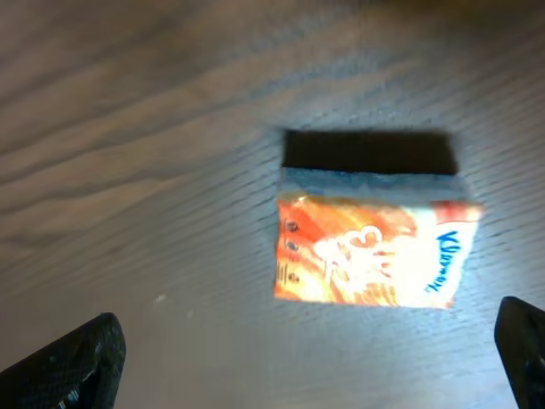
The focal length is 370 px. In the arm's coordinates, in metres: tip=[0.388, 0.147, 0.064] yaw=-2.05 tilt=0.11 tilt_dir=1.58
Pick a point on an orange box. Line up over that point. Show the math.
Orange box: at (378, 252)
Where the gripper would land: (313, 235)
Offset right in the image ≈ 0.026 m
Offset up in the image ≈ -0.006 m
Image right, in the arm's axes = (cos(yaw), sin(yaw)) = (cos(-2.05), sin(-2.05)) = (-0.461, -0.887)
Image up, in the arm's axes = (-sin(yaw), cos(yaw)) = (0.887, -0.461)
Move = offset right * image right + offset up * image up = 0.026 * (-0.461, -0.887) + (-0.006) * (0.887, -0.461) = (-0.017, -0.020) m
Target = tip + move = (0.388, 0.147) + (-0.017, -0.020) = (0.371, 0.127) m
Length of the move = sqrt((-0.017)^2 + (-0.020)^2) = 0.026 m
Lined up to begin with (within 0.02 m)? 0.026 >= 0.02, so no
